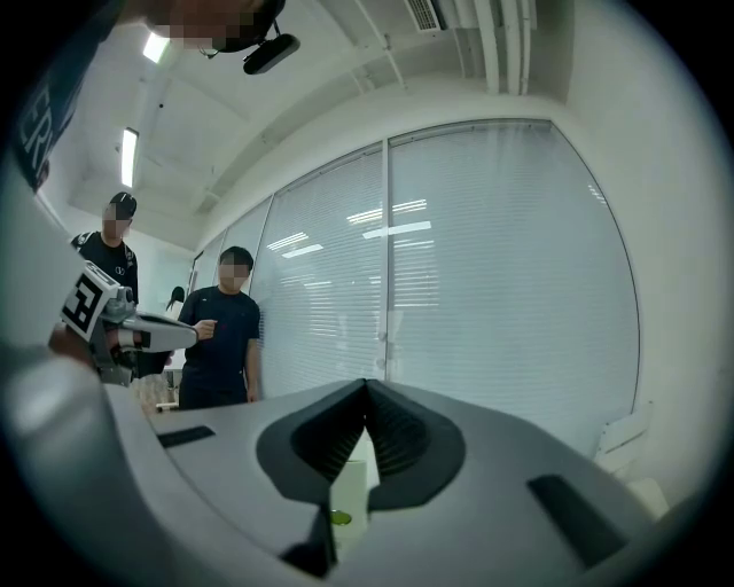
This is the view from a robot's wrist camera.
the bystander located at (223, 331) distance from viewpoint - 79.4 centimeters
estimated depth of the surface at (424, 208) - 71.9 centimeters
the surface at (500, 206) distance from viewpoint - 56.9 centimeters
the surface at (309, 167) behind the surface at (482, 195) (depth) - 64.4 centimeters
